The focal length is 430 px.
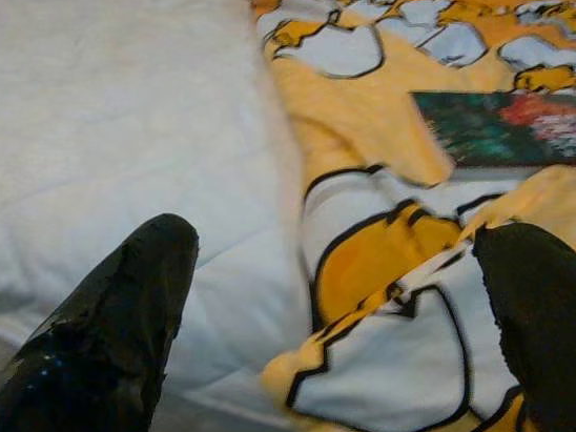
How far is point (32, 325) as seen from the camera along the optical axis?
1.197 feet

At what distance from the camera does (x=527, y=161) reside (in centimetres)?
34.2

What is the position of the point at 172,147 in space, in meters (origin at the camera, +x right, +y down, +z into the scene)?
(-0.114, -0.067, 0.426)

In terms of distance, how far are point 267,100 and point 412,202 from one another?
0.803 ft

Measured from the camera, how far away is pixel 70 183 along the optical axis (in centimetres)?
40.1

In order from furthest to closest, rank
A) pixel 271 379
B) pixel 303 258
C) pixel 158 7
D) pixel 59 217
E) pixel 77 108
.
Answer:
1. pixel 158 7
2. pixel 77 108
3. pixel 59 217
4. pixel 303 258
5. pixel 271 379

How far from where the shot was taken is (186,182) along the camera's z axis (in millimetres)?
390

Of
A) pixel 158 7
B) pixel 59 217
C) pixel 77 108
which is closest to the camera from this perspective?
pixel 59 217

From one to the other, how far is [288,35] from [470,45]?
0.236 metres

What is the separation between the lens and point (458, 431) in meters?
0.246

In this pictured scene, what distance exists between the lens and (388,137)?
0.372 meters

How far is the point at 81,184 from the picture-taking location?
399mm

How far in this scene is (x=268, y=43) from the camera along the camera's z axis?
535 millimetres

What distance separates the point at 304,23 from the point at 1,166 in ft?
1.237

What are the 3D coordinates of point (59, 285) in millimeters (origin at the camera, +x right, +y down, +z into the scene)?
(-184, 56, 353)

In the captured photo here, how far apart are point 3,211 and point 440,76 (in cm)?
45.1

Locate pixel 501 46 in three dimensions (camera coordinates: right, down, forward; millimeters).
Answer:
(278, -220, 536)

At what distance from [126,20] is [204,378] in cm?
57.5

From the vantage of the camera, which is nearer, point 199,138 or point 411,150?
point 411,150

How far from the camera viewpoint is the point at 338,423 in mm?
256

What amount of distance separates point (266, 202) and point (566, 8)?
2.013 feet

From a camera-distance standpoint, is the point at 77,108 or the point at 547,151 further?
the point at 77,108

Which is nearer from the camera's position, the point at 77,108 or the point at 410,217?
the point at 410,217
